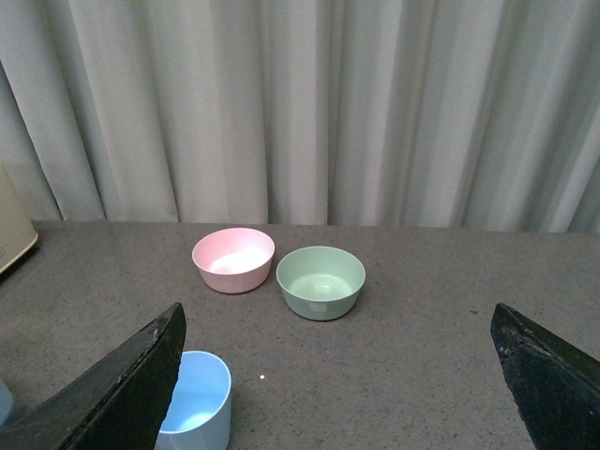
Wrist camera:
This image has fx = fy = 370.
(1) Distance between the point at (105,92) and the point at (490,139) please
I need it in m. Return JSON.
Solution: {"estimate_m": 0.659}
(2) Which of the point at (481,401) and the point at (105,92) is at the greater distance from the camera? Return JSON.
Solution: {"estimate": "point at (105,92)"}
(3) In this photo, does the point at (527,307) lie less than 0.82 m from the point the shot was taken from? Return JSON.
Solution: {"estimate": true}
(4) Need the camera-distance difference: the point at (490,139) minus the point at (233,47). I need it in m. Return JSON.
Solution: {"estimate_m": 0.112}
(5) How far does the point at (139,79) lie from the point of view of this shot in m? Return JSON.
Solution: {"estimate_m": 0.585}
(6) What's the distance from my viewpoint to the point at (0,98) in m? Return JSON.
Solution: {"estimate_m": 0.603}
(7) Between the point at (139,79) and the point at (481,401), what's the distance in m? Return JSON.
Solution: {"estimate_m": 0.641}
